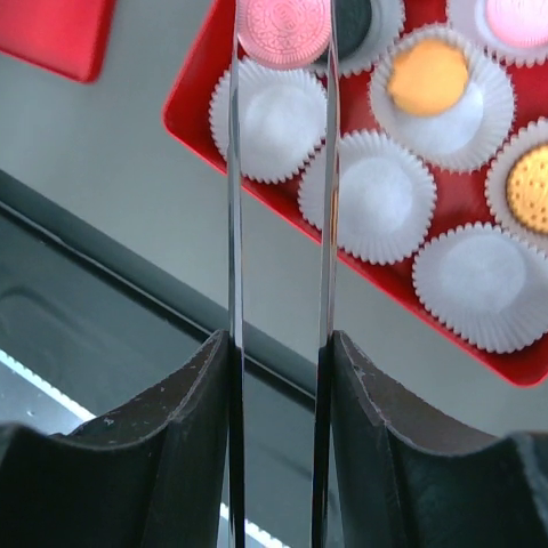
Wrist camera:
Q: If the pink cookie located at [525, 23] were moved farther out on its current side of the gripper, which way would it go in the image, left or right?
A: right
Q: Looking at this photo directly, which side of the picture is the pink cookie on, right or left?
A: right
